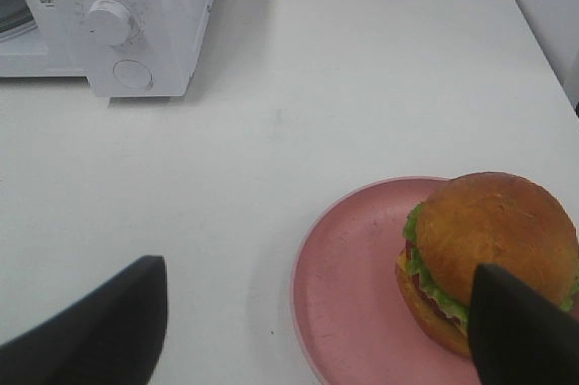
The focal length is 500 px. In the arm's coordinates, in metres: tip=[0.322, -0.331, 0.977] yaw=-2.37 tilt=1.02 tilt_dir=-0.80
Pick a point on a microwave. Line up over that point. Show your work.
Microwave: pixel (122, 10)
Spot straight below the gripper: below the picture
Gap right in the picture ≈ -0.173 m
Gap up in the picture ≈ 0.338 m
Picture right, in the arm's axes = (cos(yaw), sin(yaw)) = (cos(-2.37), sin(-2.37)) = (-0.717, -0.697)
Picture up, in the arm's axes = (-sin(yaw), cos(yaw)) = (0.697, -0.717)
Move = gap right × picture right + gap up × picture up = -0.173 × (-0.717, -0.697) + 0.338 × (0.697, -0.717) = (0.360, -0.122) m
Goal = tip + move = (0.322, -0.331) + (0.360, -0.122) = (0.682, -0.453) m
Distance to move = √(0.360² + (-0.122)²) = 0.380 m
Lined up before the move (within 0.02 m)? 0.380 ≥ 0.02, so no
